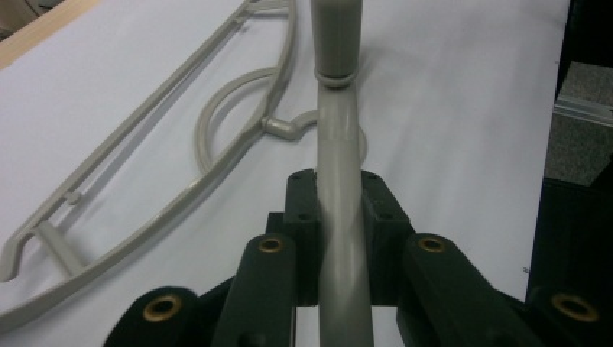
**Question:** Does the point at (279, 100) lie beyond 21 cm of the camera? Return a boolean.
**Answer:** true

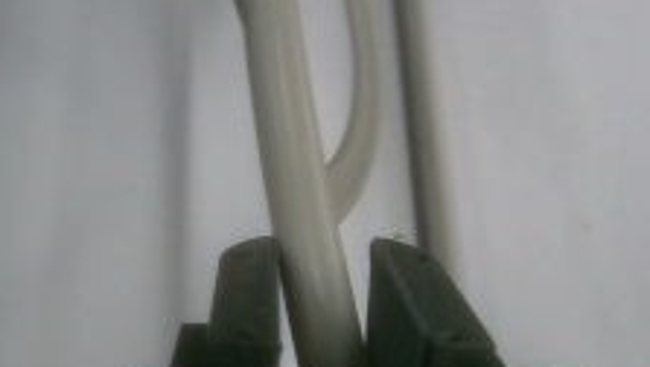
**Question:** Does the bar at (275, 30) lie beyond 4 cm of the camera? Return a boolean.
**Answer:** true

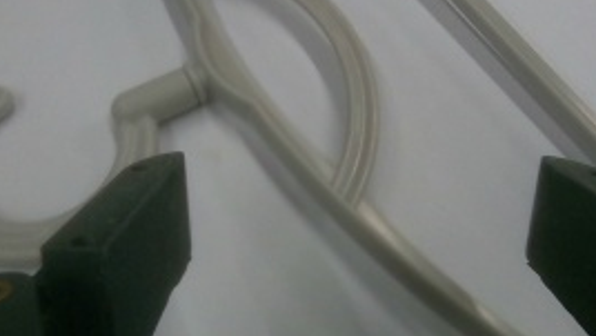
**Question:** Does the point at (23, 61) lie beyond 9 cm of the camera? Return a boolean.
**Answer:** true

